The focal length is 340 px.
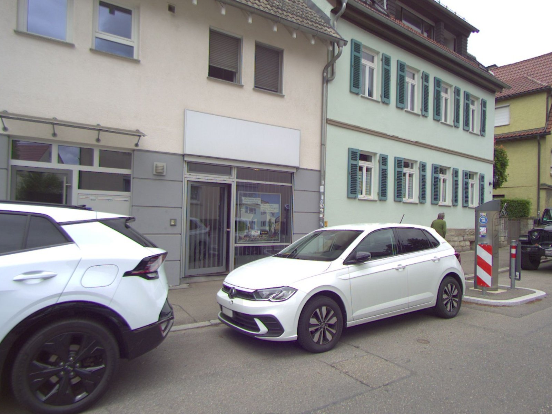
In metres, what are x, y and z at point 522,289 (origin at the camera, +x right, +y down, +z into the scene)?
(4.73, 1.53, 6.52)

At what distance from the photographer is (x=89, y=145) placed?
6.60 m

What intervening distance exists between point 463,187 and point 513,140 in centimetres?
1070

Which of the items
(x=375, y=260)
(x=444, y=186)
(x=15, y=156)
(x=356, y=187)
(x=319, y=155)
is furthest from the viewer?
(x=444, y=186)

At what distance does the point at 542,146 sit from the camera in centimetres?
2001

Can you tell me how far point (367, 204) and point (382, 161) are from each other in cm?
146

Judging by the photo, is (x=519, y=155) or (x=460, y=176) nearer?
(x=460, y=176)

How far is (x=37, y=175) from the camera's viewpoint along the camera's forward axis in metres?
10.1

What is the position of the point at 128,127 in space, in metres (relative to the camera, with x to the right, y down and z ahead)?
(-2.94, -1.52, 6.78)

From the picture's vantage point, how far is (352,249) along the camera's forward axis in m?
4.49

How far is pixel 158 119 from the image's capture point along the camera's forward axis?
7.13m

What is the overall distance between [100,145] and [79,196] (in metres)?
1.05

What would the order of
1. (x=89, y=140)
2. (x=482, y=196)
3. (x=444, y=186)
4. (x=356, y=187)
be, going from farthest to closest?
(x=482, y=196)
(x=444, y=186)
(x=356, y=187)
(x=89, y=140)

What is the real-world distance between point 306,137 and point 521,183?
714 inches

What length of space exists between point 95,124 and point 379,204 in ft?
26.7

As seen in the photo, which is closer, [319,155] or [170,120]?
[170,120]

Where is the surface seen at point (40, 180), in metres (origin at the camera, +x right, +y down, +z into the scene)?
(-7.05, -0.75, 10.18)

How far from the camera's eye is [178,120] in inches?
290

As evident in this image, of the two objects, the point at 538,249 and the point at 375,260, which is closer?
the point at 375,260

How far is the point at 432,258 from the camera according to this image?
5155mm

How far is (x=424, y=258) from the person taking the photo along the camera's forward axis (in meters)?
5.02

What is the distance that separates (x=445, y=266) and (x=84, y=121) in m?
6.78

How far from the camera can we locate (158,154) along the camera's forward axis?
7120mm
